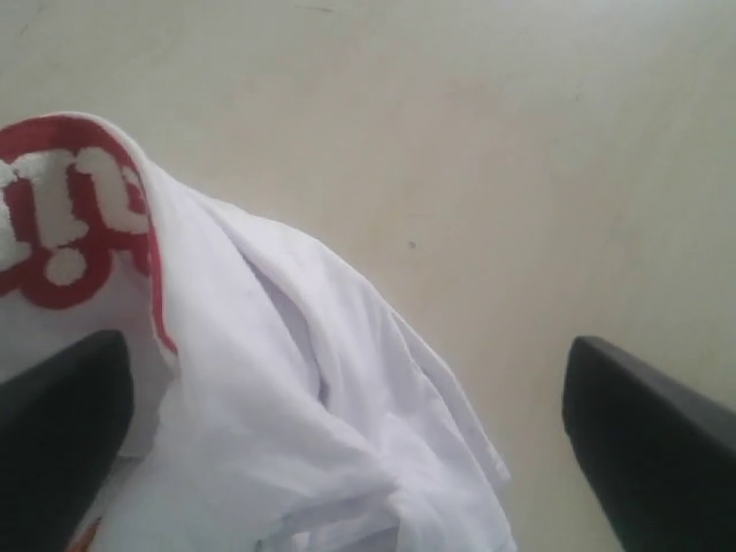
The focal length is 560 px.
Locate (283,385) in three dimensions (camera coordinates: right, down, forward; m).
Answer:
(-0.030, 0.049, 0.206)

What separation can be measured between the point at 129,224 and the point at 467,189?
0.682ft

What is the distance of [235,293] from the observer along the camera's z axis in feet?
0.71

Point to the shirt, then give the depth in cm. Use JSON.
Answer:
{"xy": [265, 380], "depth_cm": 20.3}

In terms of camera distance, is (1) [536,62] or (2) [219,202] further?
(1) [536,62]

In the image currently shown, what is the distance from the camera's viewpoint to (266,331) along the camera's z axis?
21.6 cm

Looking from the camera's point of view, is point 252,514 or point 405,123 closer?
point 252,514

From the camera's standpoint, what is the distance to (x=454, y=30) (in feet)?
1.29

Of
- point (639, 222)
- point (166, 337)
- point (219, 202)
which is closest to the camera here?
point (166, 337)

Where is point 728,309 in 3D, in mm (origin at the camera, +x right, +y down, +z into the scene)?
(264, 43, 416)

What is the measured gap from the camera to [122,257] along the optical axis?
27.0cm

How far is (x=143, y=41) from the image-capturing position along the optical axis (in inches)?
12.71

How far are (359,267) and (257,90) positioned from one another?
12.2 centimetres

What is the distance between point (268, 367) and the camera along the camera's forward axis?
8.10 inches

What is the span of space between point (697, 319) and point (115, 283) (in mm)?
380

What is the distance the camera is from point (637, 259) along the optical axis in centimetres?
39.9

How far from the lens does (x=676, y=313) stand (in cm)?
40.0

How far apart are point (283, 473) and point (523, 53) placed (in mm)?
332
